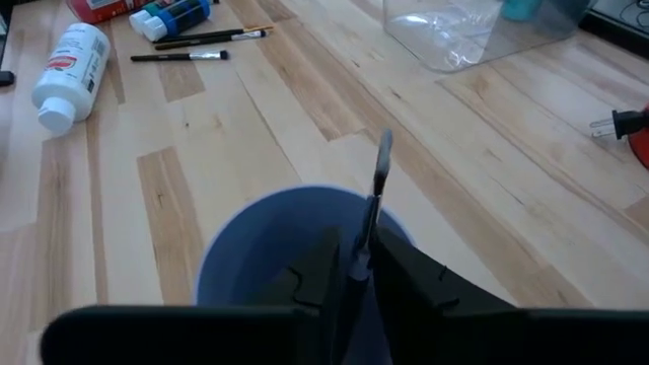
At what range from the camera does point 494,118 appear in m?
0.345

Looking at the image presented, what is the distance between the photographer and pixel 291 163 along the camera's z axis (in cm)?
31.5

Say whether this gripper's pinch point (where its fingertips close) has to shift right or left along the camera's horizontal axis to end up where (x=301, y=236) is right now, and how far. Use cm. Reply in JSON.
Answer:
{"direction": "left", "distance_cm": 2.1}

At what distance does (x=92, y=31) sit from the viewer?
404mm

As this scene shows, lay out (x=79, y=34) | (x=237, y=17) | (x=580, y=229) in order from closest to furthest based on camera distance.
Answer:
1. (x=580, y=229)
2. (x=79, y=34)
3. (x=237, y=17)

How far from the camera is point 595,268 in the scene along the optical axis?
241 mm

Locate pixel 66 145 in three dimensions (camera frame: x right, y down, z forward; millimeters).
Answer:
(-270, -41, 342)

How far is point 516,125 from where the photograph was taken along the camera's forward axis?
1.105 ft

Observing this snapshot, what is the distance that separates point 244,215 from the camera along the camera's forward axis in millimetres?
131

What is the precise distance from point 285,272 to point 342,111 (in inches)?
12.01

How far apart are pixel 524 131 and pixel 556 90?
87 millimetres

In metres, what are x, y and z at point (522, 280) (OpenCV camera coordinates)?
(0.145, 0.070, 0.238)

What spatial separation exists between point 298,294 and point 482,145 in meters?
0.310

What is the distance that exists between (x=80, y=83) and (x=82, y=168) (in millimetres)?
99

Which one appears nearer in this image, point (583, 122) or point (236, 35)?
point (583, 122)

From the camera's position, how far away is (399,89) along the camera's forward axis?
0.379 m

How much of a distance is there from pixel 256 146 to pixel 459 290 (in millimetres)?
289

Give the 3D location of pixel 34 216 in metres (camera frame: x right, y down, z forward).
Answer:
(-0.255, 0.028, 0.288)

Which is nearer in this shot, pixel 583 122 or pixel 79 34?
pixel 583 122

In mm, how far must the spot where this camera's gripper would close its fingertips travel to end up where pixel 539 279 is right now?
202

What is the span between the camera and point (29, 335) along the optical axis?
227mm

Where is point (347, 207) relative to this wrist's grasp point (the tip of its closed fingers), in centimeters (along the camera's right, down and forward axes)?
(-0.1, -0.9, 3.0)

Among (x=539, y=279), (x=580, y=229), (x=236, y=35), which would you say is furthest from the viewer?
(x=236, y=35)

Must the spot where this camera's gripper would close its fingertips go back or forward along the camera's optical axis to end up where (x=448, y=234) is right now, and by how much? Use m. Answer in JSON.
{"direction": "forward", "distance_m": 0.154}

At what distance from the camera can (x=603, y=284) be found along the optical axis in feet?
0.768

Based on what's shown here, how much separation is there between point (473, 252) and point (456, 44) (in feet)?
1.008

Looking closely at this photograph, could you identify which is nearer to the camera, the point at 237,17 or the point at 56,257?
the point at 56,257
